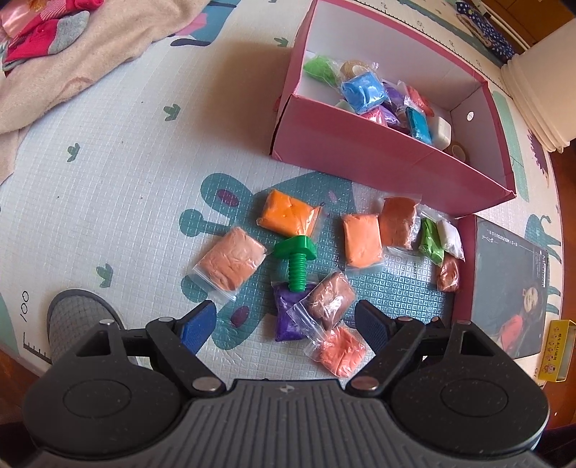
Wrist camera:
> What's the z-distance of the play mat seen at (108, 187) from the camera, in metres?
0.245
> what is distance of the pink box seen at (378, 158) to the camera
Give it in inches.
9.4
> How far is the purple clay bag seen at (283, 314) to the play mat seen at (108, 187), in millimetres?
229
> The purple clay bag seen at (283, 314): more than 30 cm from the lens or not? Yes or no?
no
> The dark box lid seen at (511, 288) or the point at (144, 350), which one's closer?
point at (144, 350)
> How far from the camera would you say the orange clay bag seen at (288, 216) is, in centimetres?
26.2
